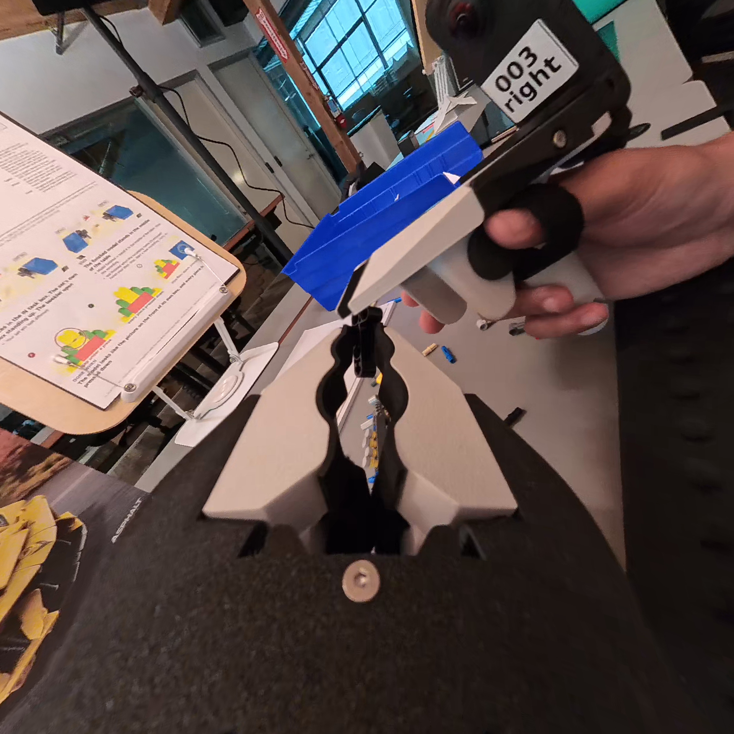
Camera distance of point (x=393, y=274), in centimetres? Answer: 12.3 cm or so.
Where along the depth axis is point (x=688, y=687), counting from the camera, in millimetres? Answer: The depth is 96 mm.
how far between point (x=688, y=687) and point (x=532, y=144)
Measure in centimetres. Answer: ~18.7 cm
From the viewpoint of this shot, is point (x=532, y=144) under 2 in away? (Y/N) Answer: N.
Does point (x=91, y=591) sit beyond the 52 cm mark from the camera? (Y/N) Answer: N.
